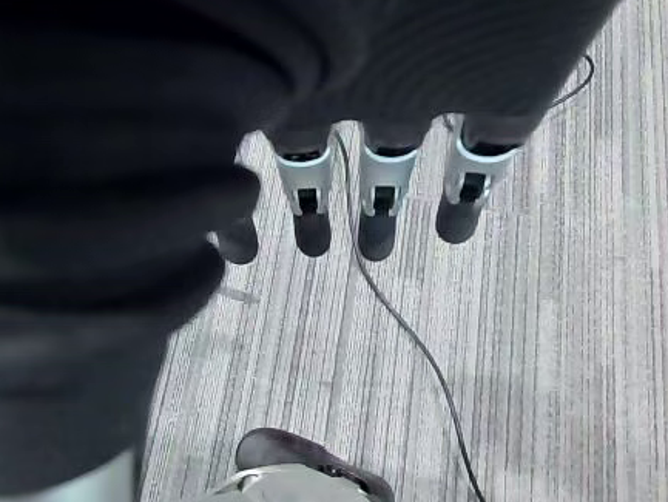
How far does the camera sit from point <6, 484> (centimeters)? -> 6cm
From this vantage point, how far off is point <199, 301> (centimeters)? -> 7cm
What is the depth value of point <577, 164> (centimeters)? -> 70cm
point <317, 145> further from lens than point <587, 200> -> No
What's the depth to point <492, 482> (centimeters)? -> 55cm
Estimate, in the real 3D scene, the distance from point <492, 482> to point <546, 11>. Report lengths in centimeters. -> 58cm
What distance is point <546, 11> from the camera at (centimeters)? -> 8cm
